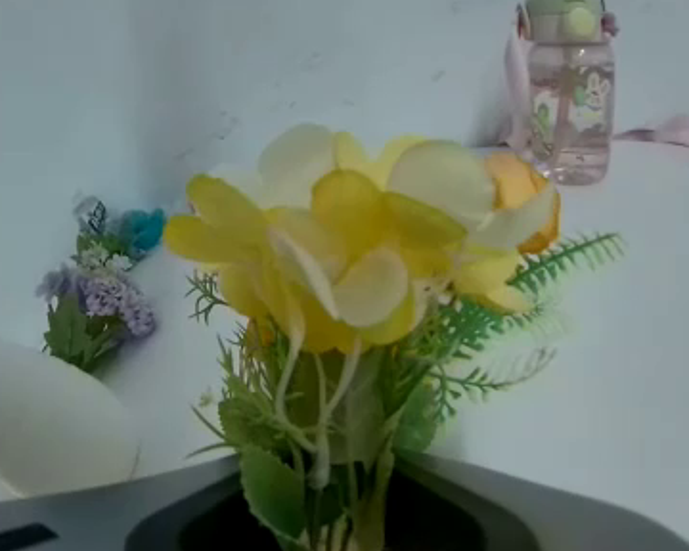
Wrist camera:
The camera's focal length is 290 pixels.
which nearer the pink bottle at x=565, y=87 or the surface at x=360, y=442	The surface at x=360, y=442.
straight-line distance the pink bottle at x=565, y=87 to the surface at x=309, y=98	0.336 metres.
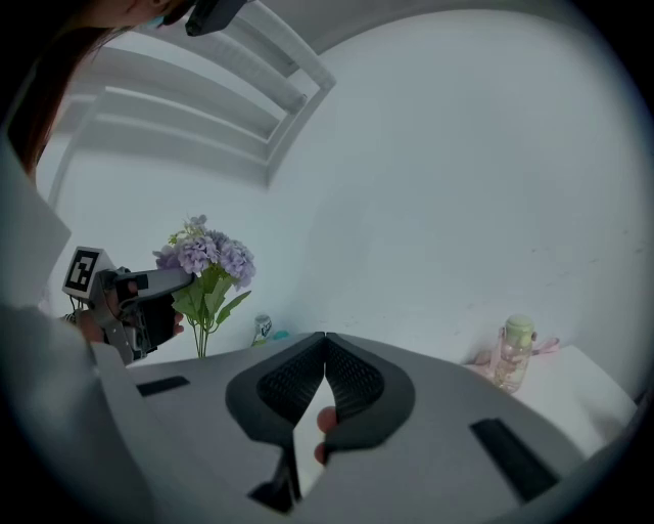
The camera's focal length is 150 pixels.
which nearer the surface at x=348, y=143 or the surface at x=272, y=183	The surface at x=348, y=143.
straight-line distance the surface at x=403, y=260 to the surface at x=348, y=143	0.481 metres.
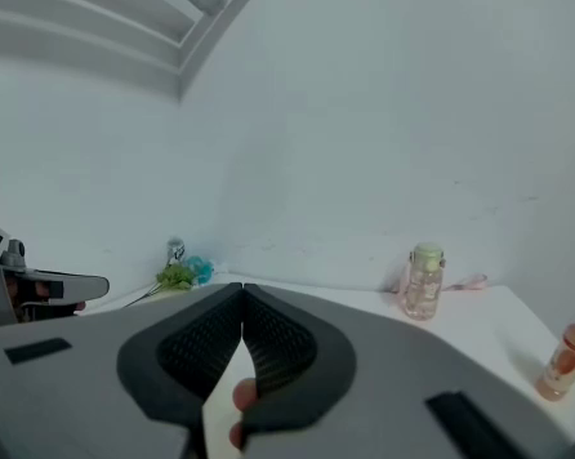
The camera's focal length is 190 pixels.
which nearer the surface at x=289, y=173 or the surface at x=411, y=188	The surface at x=411, y=188.
straight-line distance the surface at x=151, y=177 to the surface at x=289, y=173	0.551 metres.
